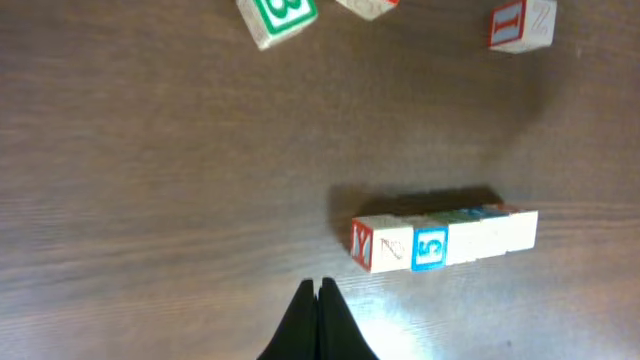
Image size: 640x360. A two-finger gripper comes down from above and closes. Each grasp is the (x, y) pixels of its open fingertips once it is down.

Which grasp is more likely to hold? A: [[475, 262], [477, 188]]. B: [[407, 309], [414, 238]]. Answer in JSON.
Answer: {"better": "A", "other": "finger_hits_object"}

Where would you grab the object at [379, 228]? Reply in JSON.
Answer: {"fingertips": [[425, 274], [431, 193]]}

